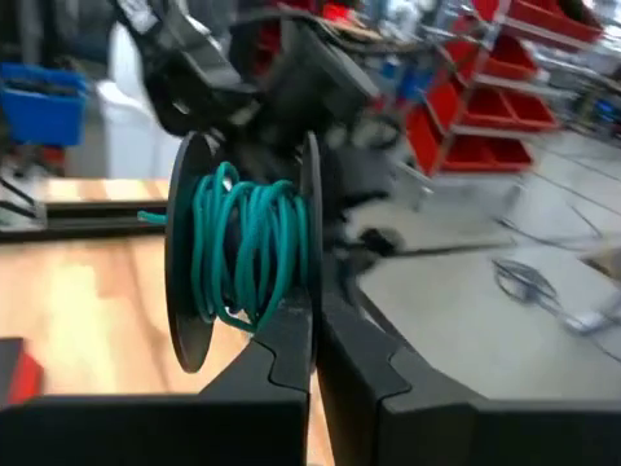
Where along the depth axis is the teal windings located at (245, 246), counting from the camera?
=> About 0.4 feet.
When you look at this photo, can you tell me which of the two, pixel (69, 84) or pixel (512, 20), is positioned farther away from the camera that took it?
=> Pixel (512, 20).
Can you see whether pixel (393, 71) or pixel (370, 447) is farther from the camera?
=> Pixel (393, 71).
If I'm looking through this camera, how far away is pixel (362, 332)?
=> About 0.3 feet.
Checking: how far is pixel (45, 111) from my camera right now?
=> About 5.2 feet.
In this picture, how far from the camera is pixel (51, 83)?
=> About 5.5 feet.
